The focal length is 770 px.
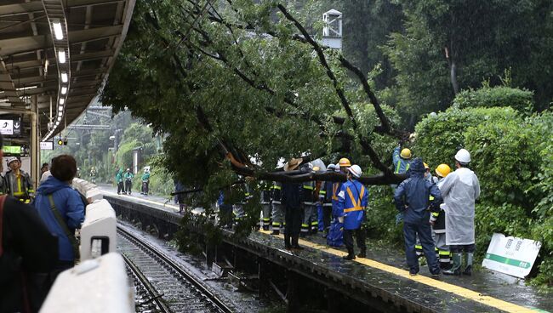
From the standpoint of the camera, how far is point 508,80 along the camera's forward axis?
888 inches

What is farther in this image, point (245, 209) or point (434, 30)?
point (434, 30)

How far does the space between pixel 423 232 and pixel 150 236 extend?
61.8 ft

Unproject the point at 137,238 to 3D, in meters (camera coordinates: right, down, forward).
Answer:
(-4.72, 2.79, 26.08)

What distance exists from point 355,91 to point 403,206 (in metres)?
2.40

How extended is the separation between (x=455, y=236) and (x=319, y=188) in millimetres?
5334

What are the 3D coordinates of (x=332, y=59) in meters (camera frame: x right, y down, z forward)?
(0.85, -1.49, 11.74)

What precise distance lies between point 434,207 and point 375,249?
326cm

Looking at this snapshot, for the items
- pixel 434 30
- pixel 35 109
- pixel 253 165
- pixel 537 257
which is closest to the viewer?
pixel 537 257

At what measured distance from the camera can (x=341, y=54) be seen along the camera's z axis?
11.6 m

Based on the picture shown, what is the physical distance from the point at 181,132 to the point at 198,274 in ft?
21.5

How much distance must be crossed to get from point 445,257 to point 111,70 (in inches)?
248

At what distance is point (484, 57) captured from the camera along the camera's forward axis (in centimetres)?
2902

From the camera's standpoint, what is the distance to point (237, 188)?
512 inches

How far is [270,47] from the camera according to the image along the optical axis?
1198 centimetres

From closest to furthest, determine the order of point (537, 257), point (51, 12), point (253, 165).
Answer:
1. point (51, 12)
2. point (537, 257)
3. point (253, 165)

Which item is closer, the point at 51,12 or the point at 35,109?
the point at 51,12

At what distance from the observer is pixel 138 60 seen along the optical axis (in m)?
12.4

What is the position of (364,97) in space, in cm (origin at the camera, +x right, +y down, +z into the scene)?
(138, -93, 1206)

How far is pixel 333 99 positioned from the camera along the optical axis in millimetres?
11312

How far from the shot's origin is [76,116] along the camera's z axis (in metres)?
28.4

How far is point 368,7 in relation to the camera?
36.4 meters

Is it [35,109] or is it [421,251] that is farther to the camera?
[35,109]
